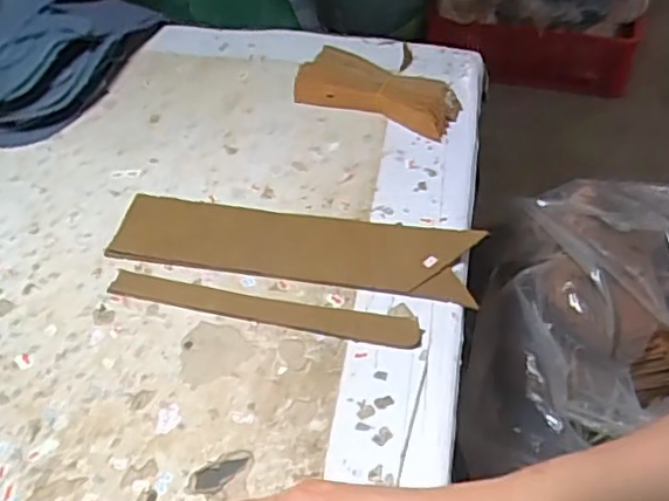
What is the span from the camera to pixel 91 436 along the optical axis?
0.364 meters

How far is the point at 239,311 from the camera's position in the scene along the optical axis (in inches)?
16.37

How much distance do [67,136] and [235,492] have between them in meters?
0.338

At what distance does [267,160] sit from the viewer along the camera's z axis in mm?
511

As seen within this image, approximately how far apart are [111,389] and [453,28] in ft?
5.996

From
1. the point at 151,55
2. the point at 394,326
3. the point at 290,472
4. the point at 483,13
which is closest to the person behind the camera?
the point at 290,472

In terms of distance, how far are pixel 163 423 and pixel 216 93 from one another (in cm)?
29.3

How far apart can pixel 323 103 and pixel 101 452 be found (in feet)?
1.051

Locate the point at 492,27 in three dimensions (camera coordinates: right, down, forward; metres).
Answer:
(0.459, -0.646, 1.993)

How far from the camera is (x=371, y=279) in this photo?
42.6 centimetres

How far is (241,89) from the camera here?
56.5cm

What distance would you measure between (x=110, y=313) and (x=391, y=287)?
0.565 feet

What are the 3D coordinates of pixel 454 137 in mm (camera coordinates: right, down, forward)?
(92, -86, 525)

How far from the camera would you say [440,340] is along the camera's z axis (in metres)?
0.401

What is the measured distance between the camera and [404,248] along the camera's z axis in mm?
438

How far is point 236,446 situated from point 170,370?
64mm

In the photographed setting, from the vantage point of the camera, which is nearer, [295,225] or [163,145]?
[295,225]

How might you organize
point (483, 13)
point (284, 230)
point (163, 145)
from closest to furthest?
point (284, 230), point (163, 145), point (483, 13)

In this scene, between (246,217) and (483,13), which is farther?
(483,13)

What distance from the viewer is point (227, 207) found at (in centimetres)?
47.3

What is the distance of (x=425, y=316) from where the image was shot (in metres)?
0.410

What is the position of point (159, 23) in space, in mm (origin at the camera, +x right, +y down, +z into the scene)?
(-162, -210, 638)

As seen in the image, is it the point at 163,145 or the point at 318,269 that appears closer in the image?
the point at 318,269
